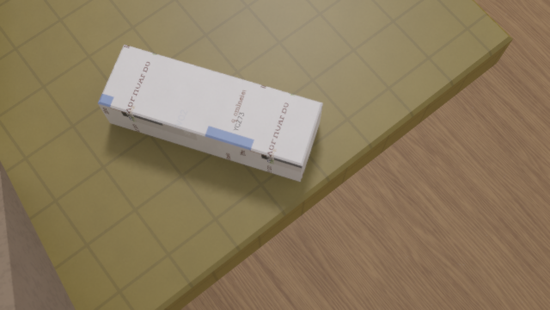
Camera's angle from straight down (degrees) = 19 degrees
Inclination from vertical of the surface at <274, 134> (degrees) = 90 degrees
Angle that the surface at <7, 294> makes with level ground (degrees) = 42 degrees
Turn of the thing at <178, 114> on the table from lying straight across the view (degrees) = 18 degrees
